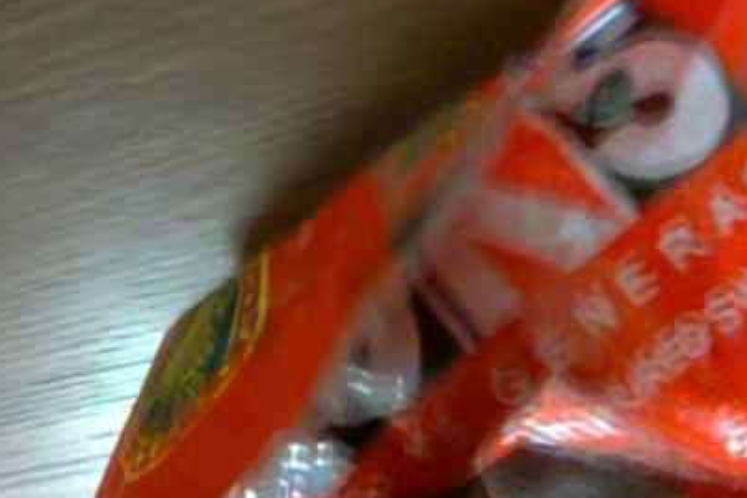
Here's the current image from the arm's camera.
Prompt: Determine whether the orange snack packet located at (586, 350) is positioned to the right of the gripper in the frame. Return a boolean.
Response: True

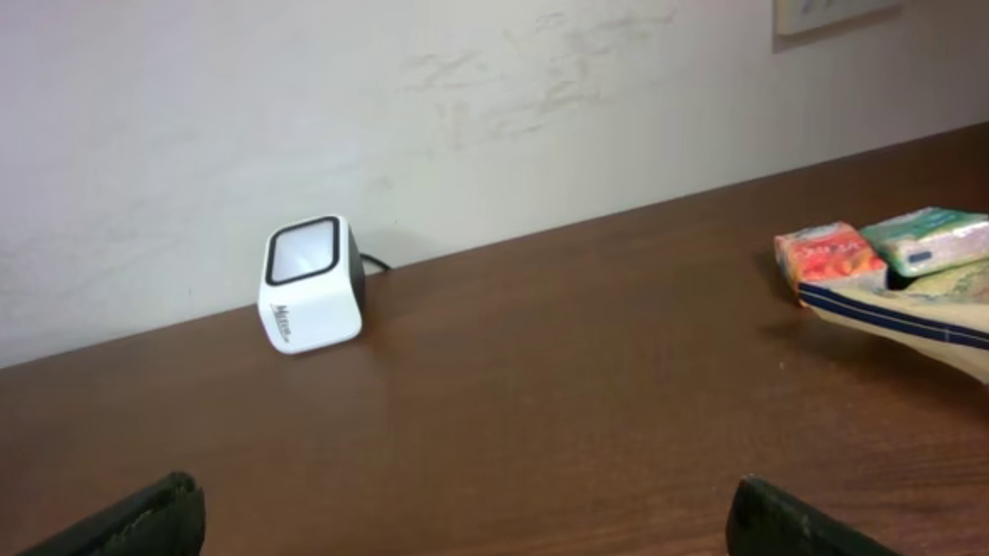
Prompt: Determine whether the orange box located at (822, 254) is positioned to the right of the gripper in the frame. Return a boolean.
Response: True

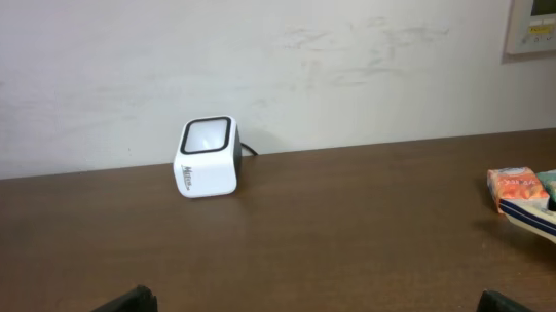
Prompt: Determine whether the scanner is positioned to the right of the gripper in the frame. Return a boolean.
Response: False

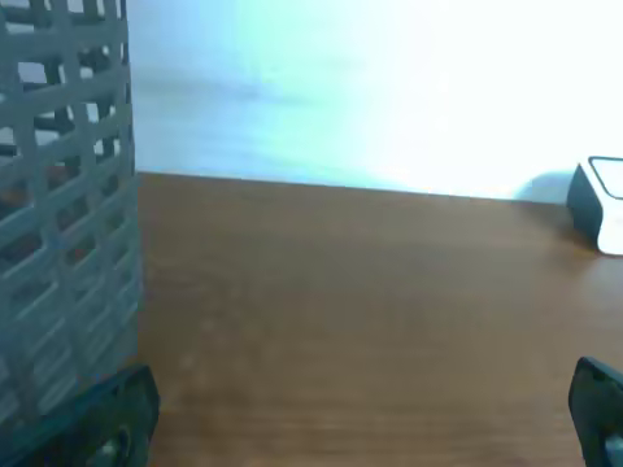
Prompt: Determine whether the basket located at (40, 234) is positioned to the right of the gripper in the frame. Return a boolean.
Response: False

